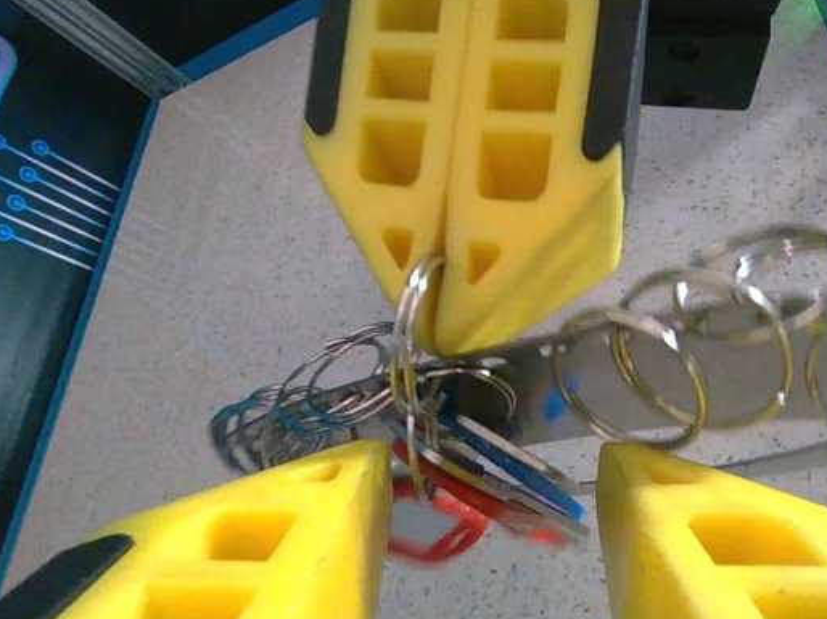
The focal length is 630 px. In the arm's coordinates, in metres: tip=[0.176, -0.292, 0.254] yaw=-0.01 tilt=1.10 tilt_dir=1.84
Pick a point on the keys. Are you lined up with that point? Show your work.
Keys: pixel (493, 468)
Going straight down, the gripper lands at: (529, 489)
Error right in the image ≈ -0.006 m
Error up in the image ≈ 0.004 m
Image right, in the arm's axes = (cos(yaw), sin(yaw)) = (cos(-0.01), sin(-0.01)) = (1.000, -0.010)
Image up, in the arm's axes = (-sin(yaw), cos(yaw)) = (0.010, 1.000)
Move = error right · image right + error up · image up = -0.006 · (1.000, -0.010) + 0.004 · (0.010, 1.000) = (-0.006, 0.004) m
New position = tip + move = (0.176, -0.292) + (-0.006, 0.004) = (0.170, -0.288) m
Length of the move = √((-0.006)² + 0.004²) = 0.007 m
Lined up (within 0.02 m)? 0.007 < 0.02, so yes
